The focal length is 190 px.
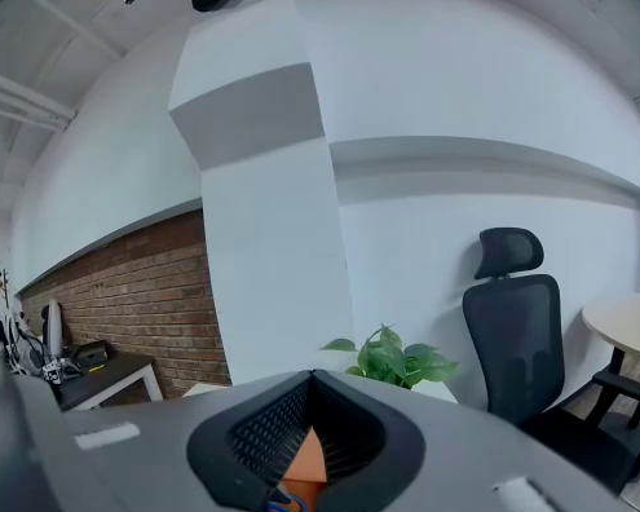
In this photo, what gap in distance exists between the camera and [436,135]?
51.4 centimetres

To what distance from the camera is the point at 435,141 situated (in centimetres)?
54.9

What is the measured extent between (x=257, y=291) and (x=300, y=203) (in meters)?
0.271

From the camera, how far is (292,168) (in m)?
0.524

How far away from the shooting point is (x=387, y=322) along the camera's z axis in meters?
0.677

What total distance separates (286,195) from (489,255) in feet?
2.272

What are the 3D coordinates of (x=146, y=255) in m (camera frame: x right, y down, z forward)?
(-0.866, -0.021, 0.786)

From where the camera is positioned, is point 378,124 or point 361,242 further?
point 361,242

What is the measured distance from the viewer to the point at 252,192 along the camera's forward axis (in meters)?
0.535

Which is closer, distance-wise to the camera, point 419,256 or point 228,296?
point 228,296

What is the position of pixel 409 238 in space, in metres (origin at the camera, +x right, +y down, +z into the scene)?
(0.323, -0.067, 0.674)

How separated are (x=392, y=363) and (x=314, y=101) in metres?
0.622

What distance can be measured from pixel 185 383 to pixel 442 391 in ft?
3.732

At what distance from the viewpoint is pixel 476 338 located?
0.487 meters

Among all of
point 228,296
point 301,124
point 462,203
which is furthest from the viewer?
point 462,203

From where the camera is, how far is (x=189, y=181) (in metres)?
0.616

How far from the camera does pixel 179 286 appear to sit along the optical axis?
0.768 meters

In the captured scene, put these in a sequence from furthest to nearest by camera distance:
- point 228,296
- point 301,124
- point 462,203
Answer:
1. point 462,203
2. point 228,296
3. point 301,124

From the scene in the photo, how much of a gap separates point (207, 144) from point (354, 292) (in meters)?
0.685

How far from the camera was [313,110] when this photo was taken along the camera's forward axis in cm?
46.4

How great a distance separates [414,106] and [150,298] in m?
1.373

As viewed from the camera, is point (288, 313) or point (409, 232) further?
point (409, 232)

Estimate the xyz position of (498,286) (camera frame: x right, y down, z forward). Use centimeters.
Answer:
(63.7, 9.5, 54.8)
